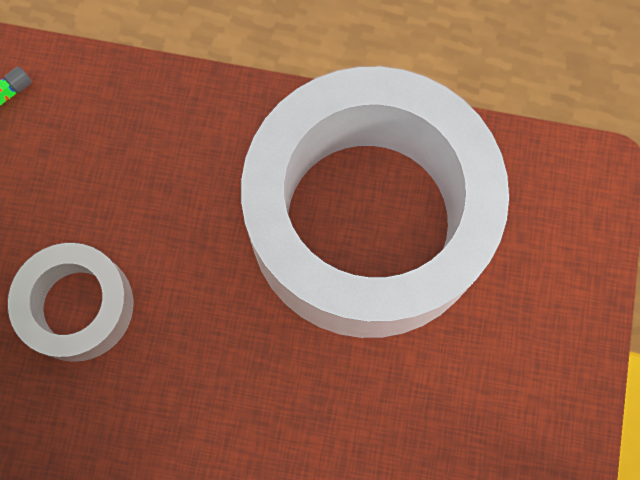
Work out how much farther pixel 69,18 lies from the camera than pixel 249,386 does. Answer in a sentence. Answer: The extra depth of pixel 69,18 over pixel 249,386 is 897 mm.
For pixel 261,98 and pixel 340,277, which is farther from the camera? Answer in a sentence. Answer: Out of pixel 261,98 and pixel 340,277, the one further from the camera is pixel 261,98.
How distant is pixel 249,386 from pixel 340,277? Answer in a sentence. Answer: The 3D distance between pixel 340,277 and pixel 249,386 comes to 74 mm.
